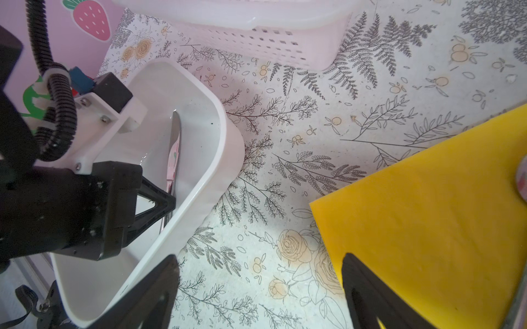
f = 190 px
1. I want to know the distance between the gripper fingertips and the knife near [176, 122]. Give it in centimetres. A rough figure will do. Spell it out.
twenty-three centimetres
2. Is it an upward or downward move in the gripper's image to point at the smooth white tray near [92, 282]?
down
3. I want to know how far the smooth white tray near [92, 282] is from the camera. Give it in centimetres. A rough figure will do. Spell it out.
twenty centimetres
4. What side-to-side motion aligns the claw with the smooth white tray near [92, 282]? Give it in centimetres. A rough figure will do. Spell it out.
eighteen centimetres to the left
